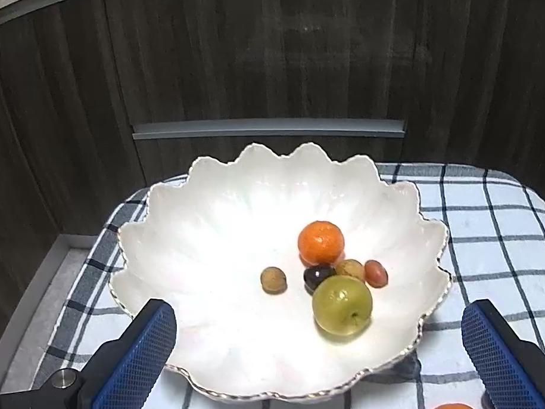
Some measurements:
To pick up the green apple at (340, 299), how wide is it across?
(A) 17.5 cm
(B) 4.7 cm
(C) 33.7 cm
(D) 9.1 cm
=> B
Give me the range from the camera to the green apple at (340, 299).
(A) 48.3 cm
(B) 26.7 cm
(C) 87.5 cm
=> B
